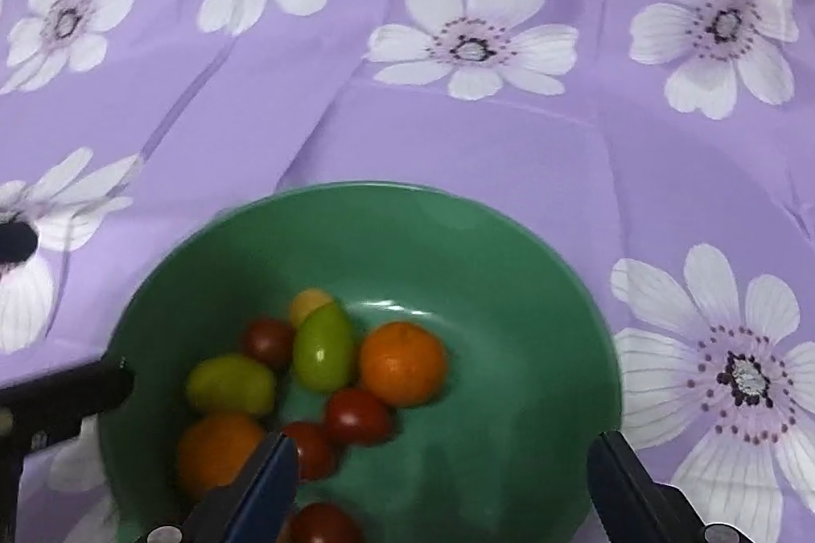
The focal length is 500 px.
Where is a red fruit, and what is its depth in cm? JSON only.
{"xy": [357, 418], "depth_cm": 19.9}
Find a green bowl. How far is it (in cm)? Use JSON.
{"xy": [473, 499], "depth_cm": 19.5}
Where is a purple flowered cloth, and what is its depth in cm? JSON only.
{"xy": [692, 110], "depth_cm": 46.6}
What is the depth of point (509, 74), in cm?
46.0
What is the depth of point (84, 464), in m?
0.18
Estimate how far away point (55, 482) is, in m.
0.17
